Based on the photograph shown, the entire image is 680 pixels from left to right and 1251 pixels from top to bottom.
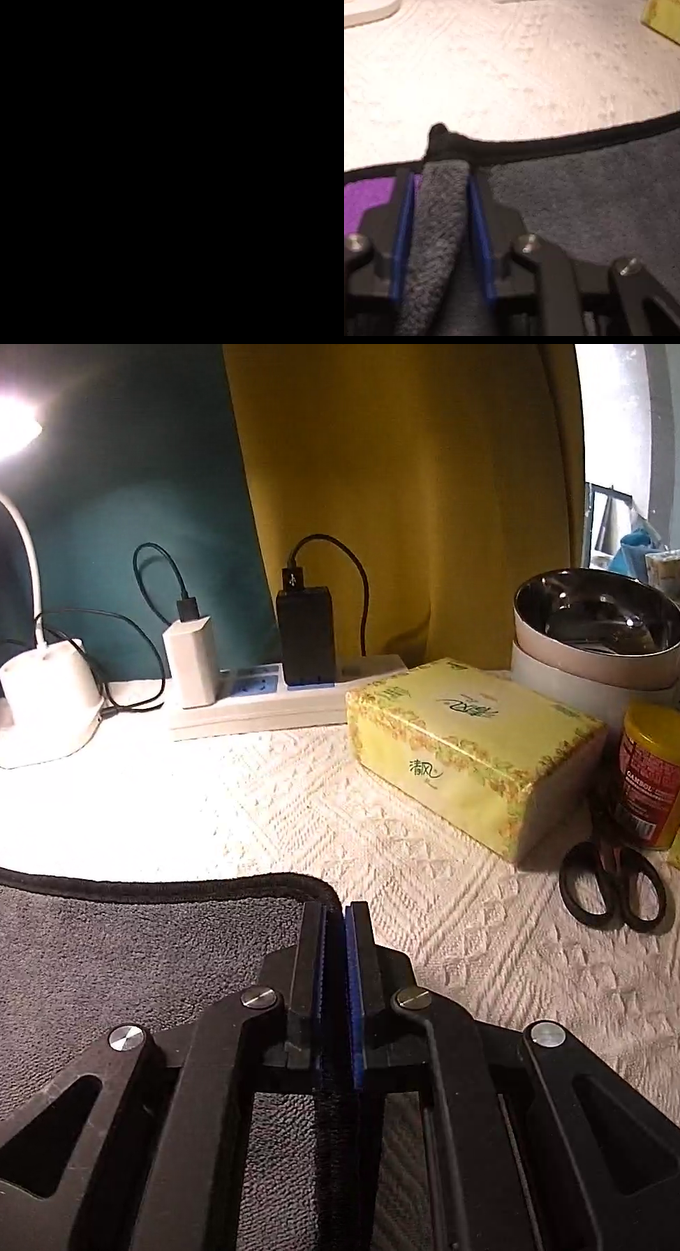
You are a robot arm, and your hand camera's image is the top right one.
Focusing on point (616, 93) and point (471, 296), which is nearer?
point (471, 296)

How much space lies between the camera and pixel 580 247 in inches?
5.46

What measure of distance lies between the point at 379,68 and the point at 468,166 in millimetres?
110

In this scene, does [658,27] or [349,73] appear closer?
[349,73]

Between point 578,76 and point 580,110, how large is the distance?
1.27 inches

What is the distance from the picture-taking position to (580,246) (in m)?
0.139

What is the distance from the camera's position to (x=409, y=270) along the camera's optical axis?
0.285ft

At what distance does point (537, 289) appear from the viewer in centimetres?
7.2

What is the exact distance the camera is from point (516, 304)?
74 mm

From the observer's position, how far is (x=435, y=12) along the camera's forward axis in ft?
0.717

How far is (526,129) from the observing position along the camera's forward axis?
0.177 m

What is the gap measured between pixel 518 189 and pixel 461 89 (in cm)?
7.3

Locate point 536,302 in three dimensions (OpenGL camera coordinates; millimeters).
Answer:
(7, -31, -71)

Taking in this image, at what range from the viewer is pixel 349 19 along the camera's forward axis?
0.620 ft

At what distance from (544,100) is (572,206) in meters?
0.073

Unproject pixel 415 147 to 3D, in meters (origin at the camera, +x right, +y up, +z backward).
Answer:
(-0.047, 0.009, -0.154)

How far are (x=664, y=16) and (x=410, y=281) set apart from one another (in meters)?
0.299

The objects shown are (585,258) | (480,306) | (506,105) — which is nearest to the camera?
(480,306)

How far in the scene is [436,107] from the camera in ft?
0.558

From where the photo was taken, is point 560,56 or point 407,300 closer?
point 407,300

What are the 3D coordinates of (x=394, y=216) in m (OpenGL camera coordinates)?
(-0.033, -0.015, -0.089)

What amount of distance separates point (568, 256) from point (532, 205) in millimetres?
63

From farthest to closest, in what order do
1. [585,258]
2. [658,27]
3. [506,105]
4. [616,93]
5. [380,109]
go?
[658,27] > [616,93] > [506,105] > [380,109] > [585,258]
